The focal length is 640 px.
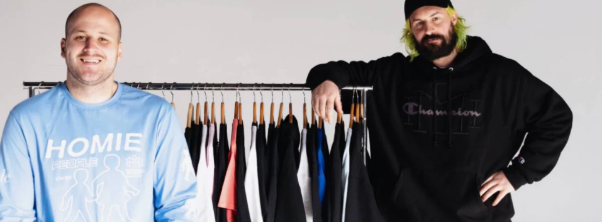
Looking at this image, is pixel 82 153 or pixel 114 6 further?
pixel 114 6

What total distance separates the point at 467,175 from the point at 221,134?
98 cm

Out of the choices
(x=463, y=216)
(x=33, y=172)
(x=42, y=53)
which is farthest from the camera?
(x=42, y=53)

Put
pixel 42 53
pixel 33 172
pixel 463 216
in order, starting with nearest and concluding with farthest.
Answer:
pixel 33 172 < pixel 463 216 < pixel 42 53

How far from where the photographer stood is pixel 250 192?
8.34ft

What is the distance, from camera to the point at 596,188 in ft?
14.1

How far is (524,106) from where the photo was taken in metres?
2.49

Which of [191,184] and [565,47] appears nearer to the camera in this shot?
[191,184]

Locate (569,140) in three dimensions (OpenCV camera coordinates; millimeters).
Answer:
(1783, 197, 4321)

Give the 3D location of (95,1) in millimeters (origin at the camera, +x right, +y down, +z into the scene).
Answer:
(-1362, -725, 4150)

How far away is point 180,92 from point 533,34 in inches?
92.4

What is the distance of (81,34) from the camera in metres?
1.80

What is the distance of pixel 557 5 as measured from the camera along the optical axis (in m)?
4.30

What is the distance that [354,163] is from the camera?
2.51 m

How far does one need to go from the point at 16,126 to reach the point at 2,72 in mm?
2607

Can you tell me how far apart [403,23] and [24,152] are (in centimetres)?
297

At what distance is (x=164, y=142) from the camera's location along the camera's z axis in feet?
6.06

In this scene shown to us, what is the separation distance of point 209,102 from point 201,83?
4.08ft

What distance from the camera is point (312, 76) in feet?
8.02

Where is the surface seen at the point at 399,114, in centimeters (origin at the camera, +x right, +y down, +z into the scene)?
(38, 1, 250)

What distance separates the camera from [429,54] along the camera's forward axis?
2450 mm

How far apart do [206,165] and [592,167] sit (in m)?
2.90

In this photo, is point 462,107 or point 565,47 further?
point 565,47
